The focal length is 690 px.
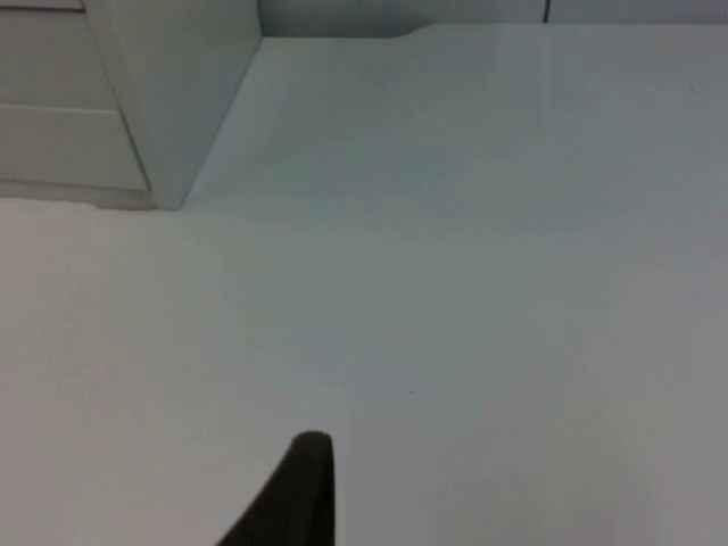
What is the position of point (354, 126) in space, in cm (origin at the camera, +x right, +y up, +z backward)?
(-0.8, 15.1, -62.9)

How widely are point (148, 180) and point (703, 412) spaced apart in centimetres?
42.5

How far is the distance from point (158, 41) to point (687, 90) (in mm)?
459

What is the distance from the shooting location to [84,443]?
0.44 meters

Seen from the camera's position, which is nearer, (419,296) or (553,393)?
(553,393)

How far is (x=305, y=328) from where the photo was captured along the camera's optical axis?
1.595ft

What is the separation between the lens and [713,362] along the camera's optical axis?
1.473ft

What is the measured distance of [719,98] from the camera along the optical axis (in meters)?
0.62

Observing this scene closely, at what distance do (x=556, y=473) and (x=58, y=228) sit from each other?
1.388 feet

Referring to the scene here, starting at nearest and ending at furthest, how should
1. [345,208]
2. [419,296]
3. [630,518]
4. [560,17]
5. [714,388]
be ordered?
1. [630,518]
2. [714,388]
3. [419,296]
4. [345,208]
5. [560,17]

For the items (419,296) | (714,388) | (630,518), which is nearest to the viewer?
(630,518)

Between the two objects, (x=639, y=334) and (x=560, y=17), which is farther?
(x=560, y=17)

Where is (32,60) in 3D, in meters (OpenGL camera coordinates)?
(-0.221, 0.156, -0.469)

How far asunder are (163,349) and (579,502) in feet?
0.94

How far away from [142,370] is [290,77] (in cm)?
34.9

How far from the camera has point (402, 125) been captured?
0.63m

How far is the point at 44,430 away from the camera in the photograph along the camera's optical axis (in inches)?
17.59

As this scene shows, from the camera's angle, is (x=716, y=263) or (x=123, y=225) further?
(x=123, y=225)

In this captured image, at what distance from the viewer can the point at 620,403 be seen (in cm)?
43.4

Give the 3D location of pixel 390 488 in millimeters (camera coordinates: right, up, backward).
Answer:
(16, -115, -408)

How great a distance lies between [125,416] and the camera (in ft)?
1.48

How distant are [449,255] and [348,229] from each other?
0.274 ft

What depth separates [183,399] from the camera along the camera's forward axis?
0.46 meters
